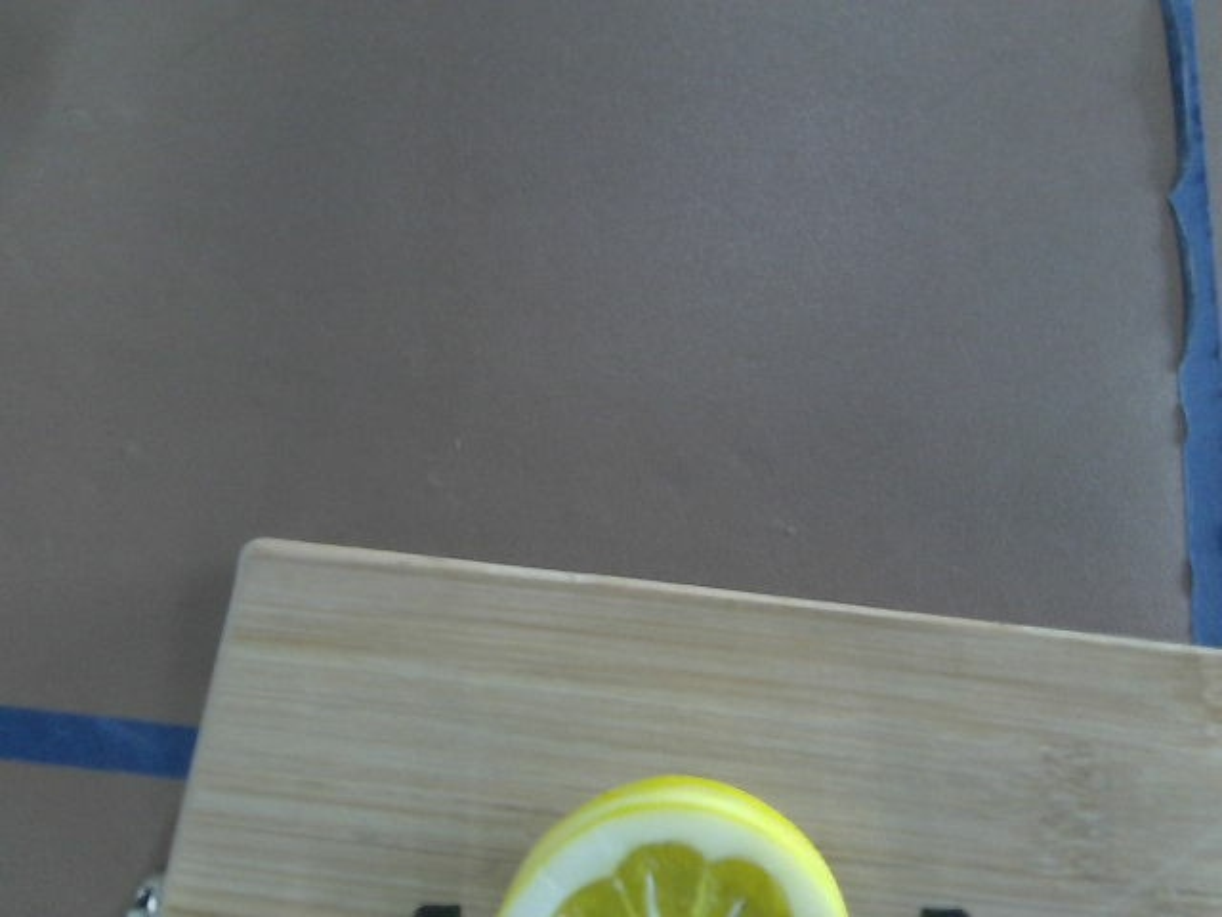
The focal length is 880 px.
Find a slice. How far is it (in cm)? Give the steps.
Location: (663, 845)
Opposite edges: (535, 847), (814, 847)
Span in pixels = 814 − 535 = 279 px
True span ≈ 4.1 cm
Distance = focal length × true span / span in pixels = 880 × 4.1 / 279 = 12.9 cm
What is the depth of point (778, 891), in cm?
12.6
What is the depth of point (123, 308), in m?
0.201
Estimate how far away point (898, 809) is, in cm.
15.7
